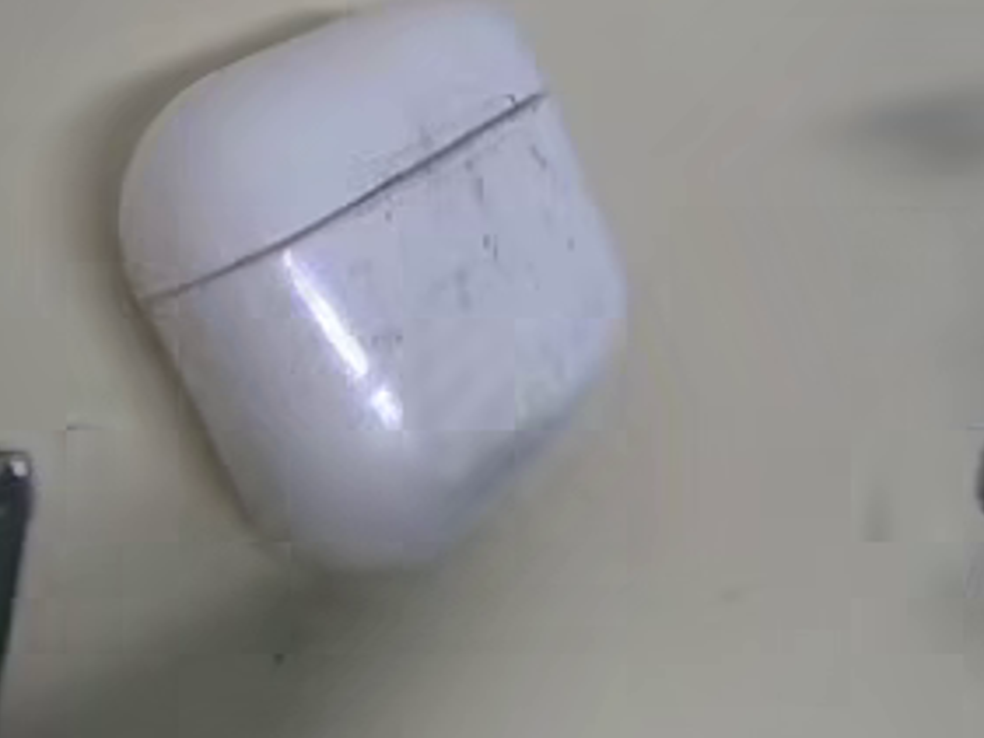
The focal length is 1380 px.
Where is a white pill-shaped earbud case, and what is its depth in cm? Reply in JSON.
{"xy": [369, 250], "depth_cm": 10.6}
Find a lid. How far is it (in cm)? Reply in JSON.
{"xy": [274, 145], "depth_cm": 10.3}
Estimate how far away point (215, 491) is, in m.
0.113
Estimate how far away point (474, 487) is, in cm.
11.4
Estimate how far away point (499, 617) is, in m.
0.134
